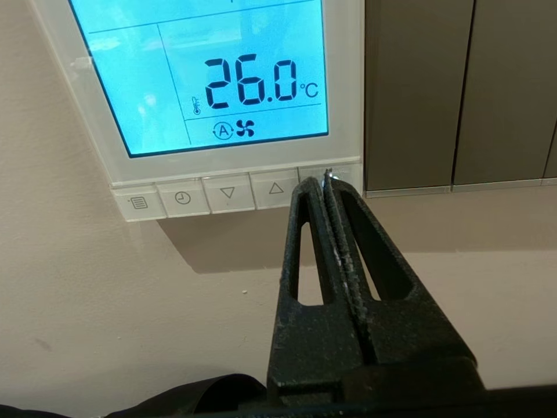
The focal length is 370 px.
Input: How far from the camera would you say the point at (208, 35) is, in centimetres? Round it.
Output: 10cm
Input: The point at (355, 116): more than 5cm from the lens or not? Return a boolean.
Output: True
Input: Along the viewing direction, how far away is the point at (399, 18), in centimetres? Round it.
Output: 10cm
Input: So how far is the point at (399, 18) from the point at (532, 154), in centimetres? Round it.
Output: 6cm
